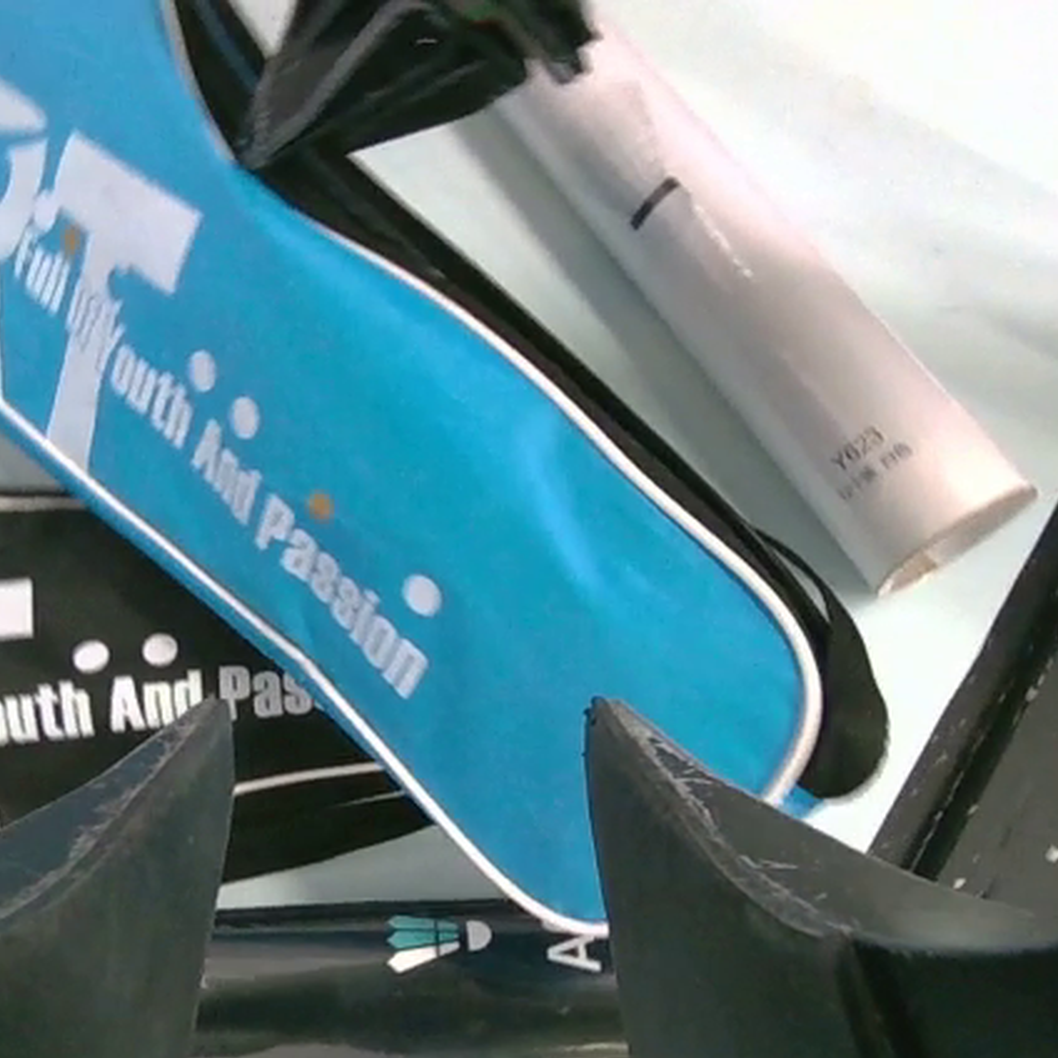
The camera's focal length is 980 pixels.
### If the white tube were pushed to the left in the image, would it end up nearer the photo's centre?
yes

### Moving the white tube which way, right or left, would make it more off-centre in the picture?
right

